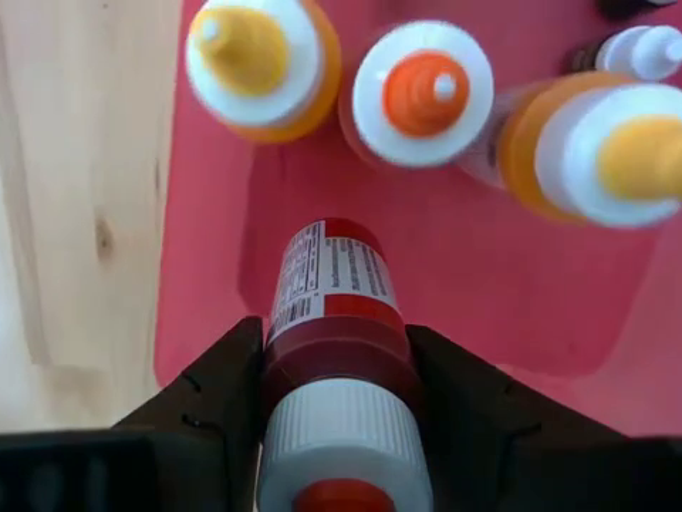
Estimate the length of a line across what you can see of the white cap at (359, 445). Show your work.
Actual span ≈ 2.4 cm
Edge pixels: (263, 445), (421, 445)
Span in pixels = 421 - 263 = 158 px
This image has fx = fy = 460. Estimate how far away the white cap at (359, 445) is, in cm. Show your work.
Distance = focal length × actual span / span in pixels = 460 × 2.4 / 158 = 7.0 cm
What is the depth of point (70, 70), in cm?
22.0
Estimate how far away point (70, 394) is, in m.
0.26
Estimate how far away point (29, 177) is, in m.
0.23
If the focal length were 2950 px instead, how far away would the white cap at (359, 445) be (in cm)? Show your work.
Distance = focal length × actual span / span in pixels = 2950 × 2.4 / 158 = 44.8 cm
